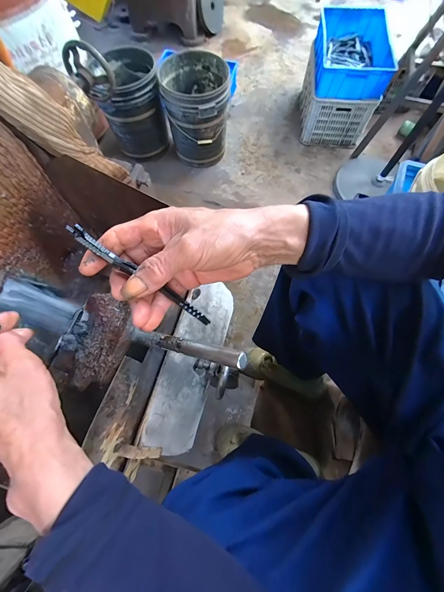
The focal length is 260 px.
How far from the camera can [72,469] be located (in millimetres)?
195

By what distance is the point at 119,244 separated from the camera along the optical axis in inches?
8.98

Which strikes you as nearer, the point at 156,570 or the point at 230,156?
the point at 156,570

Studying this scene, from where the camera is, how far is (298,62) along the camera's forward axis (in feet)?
6.82

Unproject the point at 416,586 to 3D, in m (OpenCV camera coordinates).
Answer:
(0.180, 0.269, 0.239)

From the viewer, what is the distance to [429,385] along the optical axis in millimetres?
311

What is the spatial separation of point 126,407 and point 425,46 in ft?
7.52

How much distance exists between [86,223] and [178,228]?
41.6cm

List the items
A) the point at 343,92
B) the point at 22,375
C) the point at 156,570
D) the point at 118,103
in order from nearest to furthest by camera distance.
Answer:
1. the point at 156,570
2. the point at 22,375
3. the point at 118,103
4. the point at 343,92

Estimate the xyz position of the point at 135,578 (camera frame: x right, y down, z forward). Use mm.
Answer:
(-56, 183, 168)

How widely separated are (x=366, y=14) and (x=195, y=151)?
121.8cm

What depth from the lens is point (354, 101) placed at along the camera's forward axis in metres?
1.42

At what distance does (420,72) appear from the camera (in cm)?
153.5

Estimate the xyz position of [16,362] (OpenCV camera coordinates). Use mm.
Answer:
(-168, 55, 212)

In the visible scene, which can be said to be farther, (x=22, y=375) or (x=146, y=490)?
(x=146, y=490)

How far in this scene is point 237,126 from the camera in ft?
5.86

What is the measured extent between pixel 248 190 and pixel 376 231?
1.43m

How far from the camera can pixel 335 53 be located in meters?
1.56

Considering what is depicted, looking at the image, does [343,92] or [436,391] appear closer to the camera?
[436,391]

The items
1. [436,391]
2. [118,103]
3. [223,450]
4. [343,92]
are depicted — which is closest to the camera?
[436,391]

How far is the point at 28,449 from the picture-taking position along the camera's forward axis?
0.624 feet

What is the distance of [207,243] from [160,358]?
27.8cm

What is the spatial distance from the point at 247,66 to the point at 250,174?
1.06 meters
